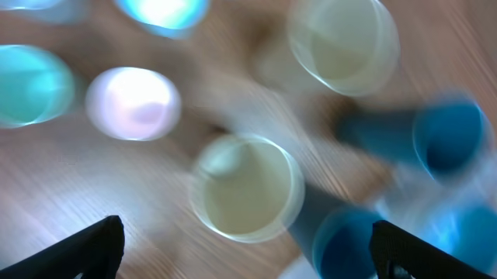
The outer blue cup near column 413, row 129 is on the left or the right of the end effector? right
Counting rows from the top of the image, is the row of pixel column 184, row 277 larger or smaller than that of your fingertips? larger
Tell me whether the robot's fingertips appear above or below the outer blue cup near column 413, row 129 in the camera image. below
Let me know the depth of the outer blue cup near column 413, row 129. 262 mm
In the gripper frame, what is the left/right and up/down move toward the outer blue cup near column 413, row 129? 172 mm right, 33 mm down
